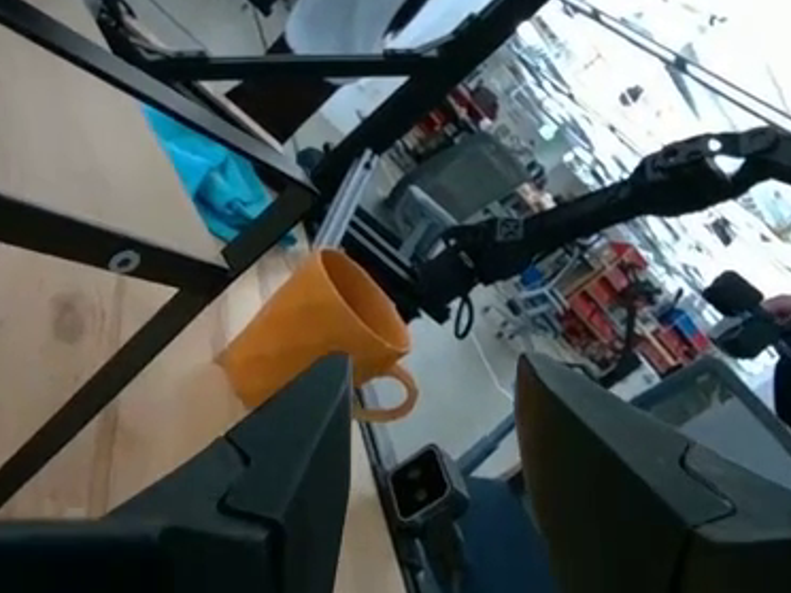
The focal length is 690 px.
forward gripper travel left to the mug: 28.7 centimetres.
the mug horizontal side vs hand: Left.
